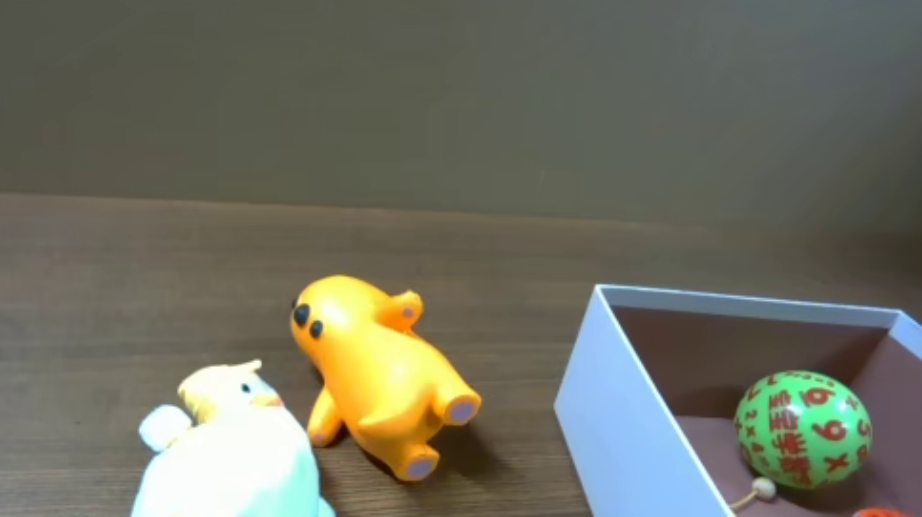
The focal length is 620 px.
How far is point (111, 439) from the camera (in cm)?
33.0
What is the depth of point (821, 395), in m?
0.325
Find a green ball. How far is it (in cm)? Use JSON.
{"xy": [802, 424], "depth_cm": 32.3}
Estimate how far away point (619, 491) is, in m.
0.292
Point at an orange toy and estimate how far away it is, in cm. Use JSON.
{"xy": [394, 393], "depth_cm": 30.6}
